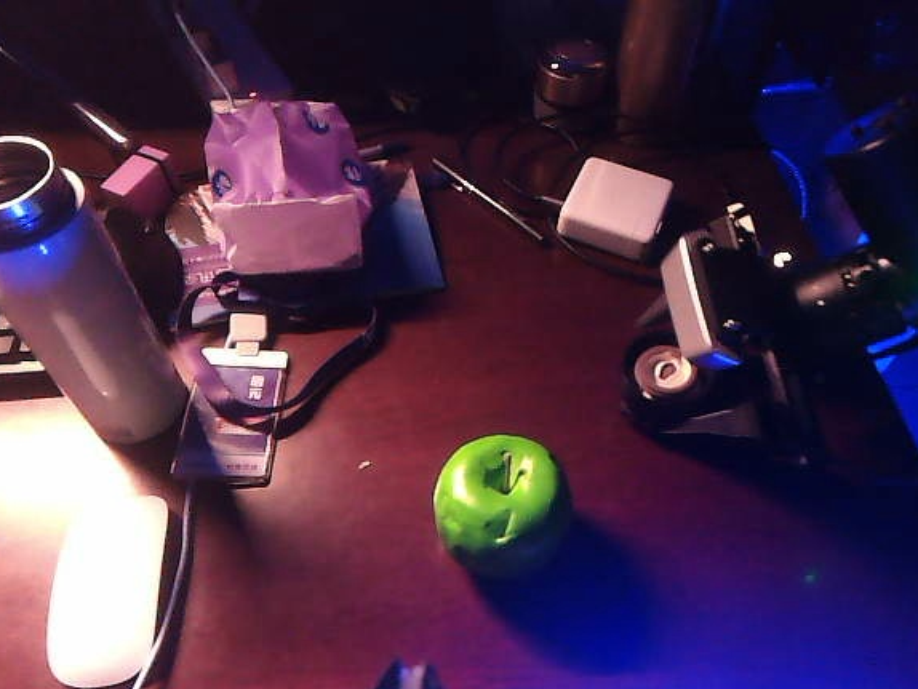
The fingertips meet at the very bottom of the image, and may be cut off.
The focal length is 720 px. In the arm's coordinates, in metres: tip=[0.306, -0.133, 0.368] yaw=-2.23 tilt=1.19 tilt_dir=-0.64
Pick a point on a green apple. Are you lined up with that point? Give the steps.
Green apple: pixel (502, 504)
Spot straight below the gripper: below the image
Offset right in the image ≈ 0.014 m
Offset up in the image ≈ 0.169 m
Image right, in the arm's axes = (cos(yaw), sin(yaw)) = (cos(-2.23), sin(-2.23)) = (-0.612, -0.790)
Image up, in the arm's axes = (-sin(yaw), cos(yaw)) = (0.790, -0.612)
Move = offset right · image right + offset up · image up = 0.014 · (-0.612, -0.790) + 0.169 · (0.790, -0.612) = (0.125, -0.114) m
Target = tip + move = (0.306, -0.133) + (0.125, -0.114) = (0.431, -0.247) m
Length of the move = √(0.125² + (-0.114)²) = 0.169 m
Lined up (within 0.02 m)? 0.169 ≥ 0.02, so no
